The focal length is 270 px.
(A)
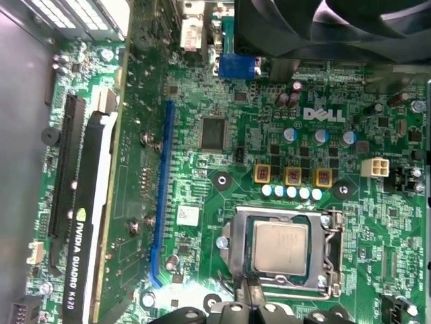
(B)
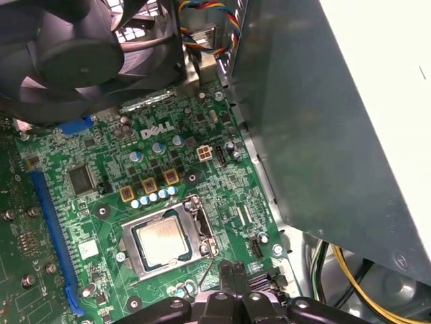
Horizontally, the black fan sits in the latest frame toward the left.
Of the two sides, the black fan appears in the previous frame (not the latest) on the right.
